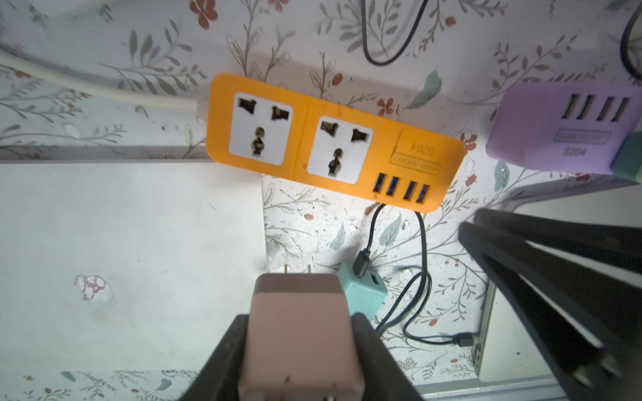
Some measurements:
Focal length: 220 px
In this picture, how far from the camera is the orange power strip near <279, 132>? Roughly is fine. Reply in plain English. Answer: Around 13 cm.
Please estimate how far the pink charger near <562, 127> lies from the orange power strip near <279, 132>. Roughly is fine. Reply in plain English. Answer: Best guess: 16 cm.
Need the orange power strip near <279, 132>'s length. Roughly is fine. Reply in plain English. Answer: 15 cm.
